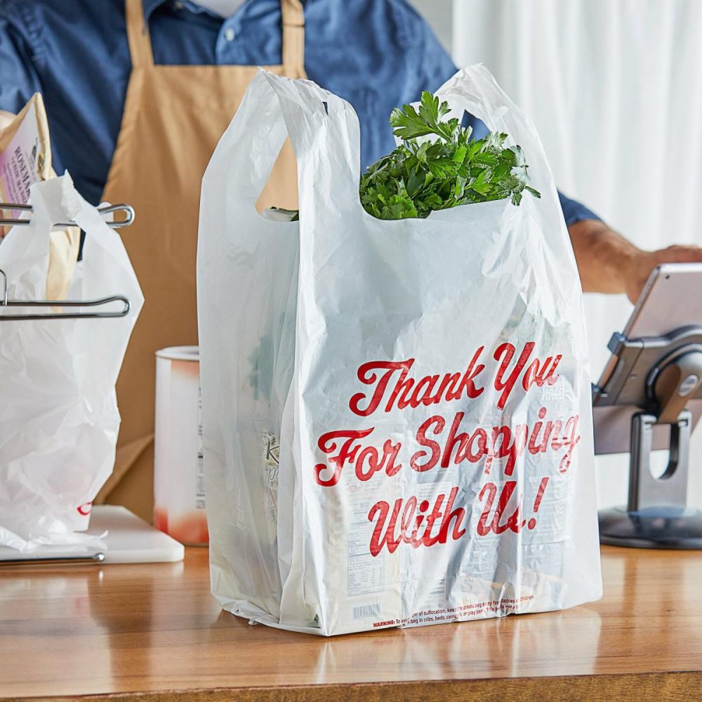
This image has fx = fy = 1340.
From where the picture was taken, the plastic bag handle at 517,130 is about 1287 mm away.
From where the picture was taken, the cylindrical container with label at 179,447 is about 1464 mm away.
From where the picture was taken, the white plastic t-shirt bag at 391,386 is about 1160 mm away.
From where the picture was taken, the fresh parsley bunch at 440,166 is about 1184 mm away.
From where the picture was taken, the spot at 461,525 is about 1201 mm away.
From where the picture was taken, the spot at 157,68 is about 2096 mm away.
